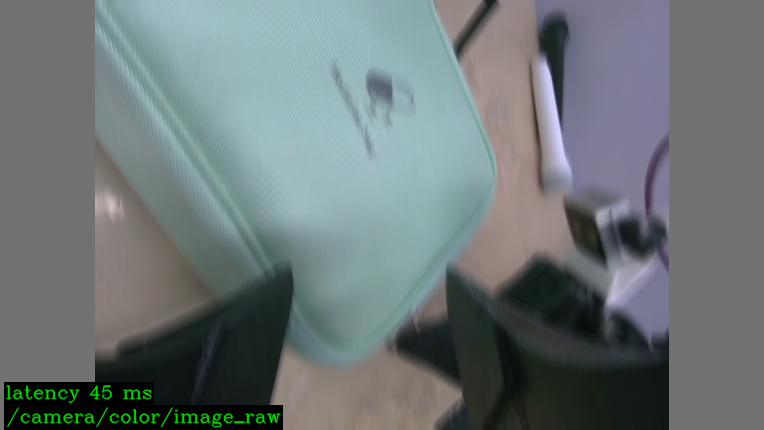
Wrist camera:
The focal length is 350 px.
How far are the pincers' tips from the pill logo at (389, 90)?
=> 5.0 in
